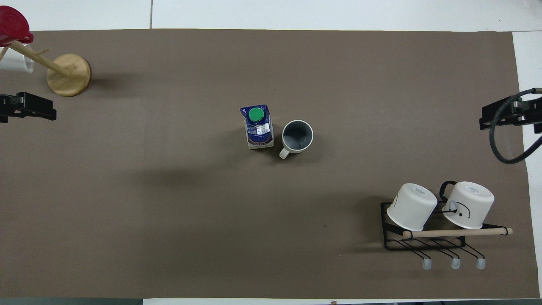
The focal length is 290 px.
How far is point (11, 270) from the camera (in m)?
0.813
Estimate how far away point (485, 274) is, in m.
0.816
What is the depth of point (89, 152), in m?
0.853
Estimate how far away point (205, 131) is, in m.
0.870
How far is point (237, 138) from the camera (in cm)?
86.1
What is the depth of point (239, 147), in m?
0.859
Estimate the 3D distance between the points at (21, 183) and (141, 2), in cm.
65.1
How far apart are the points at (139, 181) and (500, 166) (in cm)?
105.5
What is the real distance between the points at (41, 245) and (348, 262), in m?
0.870
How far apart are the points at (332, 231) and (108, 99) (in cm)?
77.2
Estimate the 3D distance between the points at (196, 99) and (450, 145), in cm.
76.7
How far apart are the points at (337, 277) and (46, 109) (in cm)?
78.3
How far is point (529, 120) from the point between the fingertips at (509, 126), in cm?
8.4
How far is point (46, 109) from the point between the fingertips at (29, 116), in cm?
8.9
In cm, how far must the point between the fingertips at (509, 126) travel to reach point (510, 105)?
11.9
